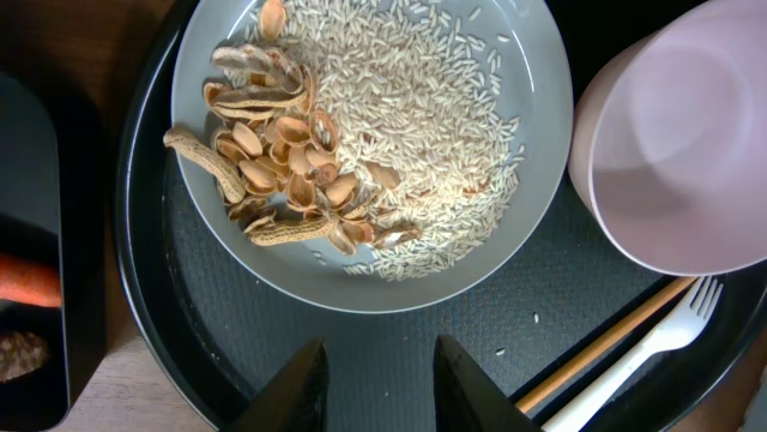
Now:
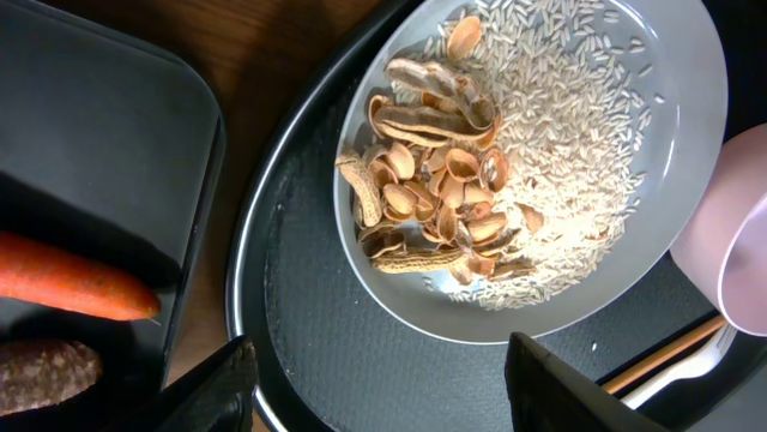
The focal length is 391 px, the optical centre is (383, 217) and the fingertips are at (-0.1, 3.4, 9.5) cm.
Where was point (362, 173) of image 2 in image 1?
[199, 150]
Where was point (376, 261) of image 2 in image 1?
[249, 234]
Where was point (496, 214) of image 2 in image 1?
[346, 174]
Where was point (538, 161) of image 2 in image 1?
[367, 116]
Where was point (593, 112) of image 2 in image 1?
[428, 62]
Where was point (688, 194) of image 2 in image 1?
[559, 129]
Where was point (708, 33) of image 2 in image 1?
out of view
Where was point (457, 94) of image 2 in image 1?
[274, 67]
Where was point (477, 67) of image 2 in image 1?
[294, 42]
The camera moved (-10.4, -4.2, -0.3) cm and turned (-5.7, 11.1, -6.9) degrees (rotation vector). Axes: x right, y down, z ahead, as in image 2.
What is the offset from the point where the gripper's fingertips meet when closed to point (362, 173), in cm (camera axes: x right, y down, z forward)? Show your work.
Match in image 1: (199, 150)
Lens distortion: small
Corrected for the turn = (199, 150) rotated by (5.7, -11.1, 6.9) degrees = (103, 68)
Parallax in x = 103 − 362 = -259 px
Pixels from centre = 103 − 383 = -280 px
Depth = (focal length × move right − pixels from centre × move ahead) ÷ parallax = (391 × (-10.4) − (-280) × (-0.3)) ÷ (-259) = (-4066.4 − 84) ÷ (-259) = -4150.4 ÷ (-259) = 16.0 cm
Right of the camera = (x − centre x) × depth ÷ focal length = (362 − 383) × 16.0 ÷ 391 = -0.9 cm
Down from the camera = (y − centre y) × depth ÷ focal length = (173 − 217) × 16.0 ÷ 391 = -1.8 cm
Offset = (right, down, depth) − fingertips = (-0.9, -1.8, 16.0) − (-0.1, 3.4, 9.5) = (-0.8, -5.2, 6.5) cm
Is that point where the fingertips would close? no
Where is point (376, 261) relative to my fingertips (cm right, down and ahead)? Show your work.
Match in image 1: (249, 234)
Lens distortion: small
Corrected for the turn = (249, 234) rotated by (5.7, -11.1, 6.9) degrees = (158, 172)
Parallax in x = 158 − 376 = -218 px
Pixels from centre = 158 − 383 = -225 px
Depth = (focal length × move right − pixels from centre × move ahead) ÷ parallax = (391 × (-10.4) − (-225) × (-0.3)) ÷ (-218) = (-4066.4 − 67.5) ÷ (-218) = -4133.9 ÷ (-218) = 19.0 cm
Right of the camera = (x − centre x) × depth ÷ focal length = (376 − 383) × 19.0 ÷ 391 = -0.3 cm
Down from the camera = (y − centre y) × depth ÷ focal length = (261 − 217) × 19.0 ÷ 391 = 2.1 cm
Offset = (right, down, depth) − fingertips = (-0.3, 2.1, 19.0) − (-0.1, 3.4, 9.5) = (-0.2, -1.3, 9.5) cm
Is that point where the fingertips would close? no
